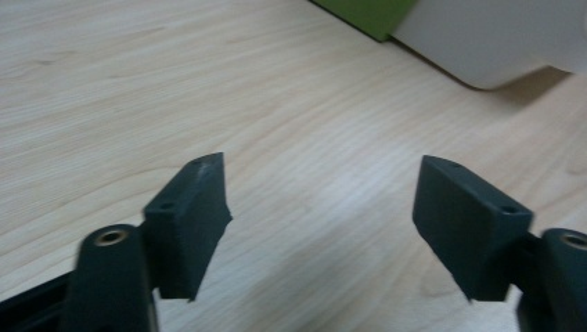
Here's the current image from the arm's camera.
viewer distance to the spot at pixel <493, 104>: 7.9 inches.
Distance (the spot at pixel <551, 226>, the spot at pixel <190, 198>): 6.6 inches.
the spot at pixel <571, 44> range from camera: 6.0 inches.
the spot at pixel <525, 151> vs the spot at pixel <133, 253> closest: The spot at pixel <133, 253>.
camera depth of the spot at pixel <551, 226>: 5.7 inches.
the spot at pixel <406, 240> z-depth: 5.5 inches.
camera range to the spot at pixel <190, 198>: 2.9 inches.
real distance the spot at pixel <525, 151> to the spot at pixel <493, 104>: 1.6 inches.
